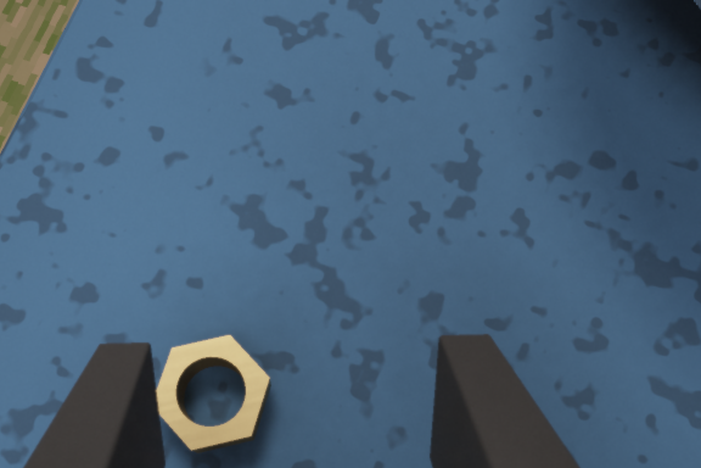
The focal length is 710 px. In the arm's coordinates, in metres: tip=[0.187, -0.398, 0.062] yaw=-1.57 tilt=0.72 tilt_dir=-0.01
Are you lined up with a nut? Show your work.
Nut: pixel (186, 371)
Where the gripper would land, going straight down: (295, 436)
Offset right in the image ≈ -0.020 m
Offset up in the image ≈ 0.012 m
Image right, in the arm's axes = (cos(yaw), sin(yaw)) = (cos(-1.57), sin(-1.57)) = (0.001, -1.000)
Image up, in the arm's axes = (-sin(yaw), cos(yaw)) = (1.000, 0.001)
Move = offset right × image right + offset up × image up = -0.020 × (0.001, -1.000) + 0.012 × (1.000, 0.001) = (0.012, 0.020) m
Target = tip + move = (0.187, -0.398) + (0.012, 0.020) = (0.199, -0.378) m
Distance to move = √(0.012² + 0.020²) = 0.023 m
Lined up (within 0.02 m)? 0.023 ≥ 0.02, so no
